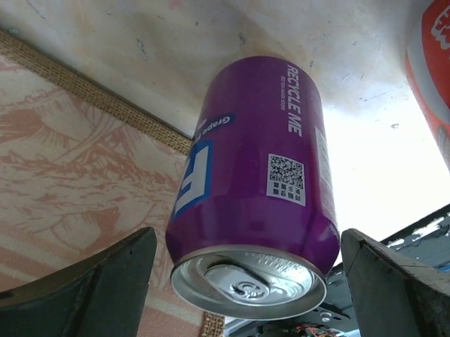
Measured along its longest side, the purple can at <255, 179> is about 0.119 metres.
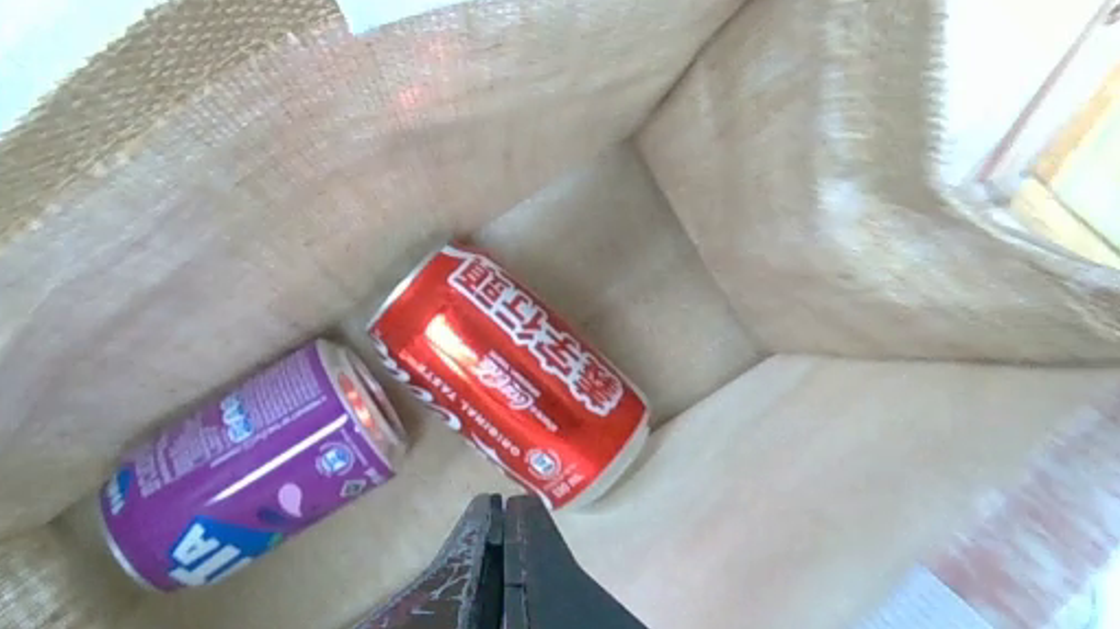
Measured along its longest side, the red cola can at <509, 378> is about 0.114 metres.
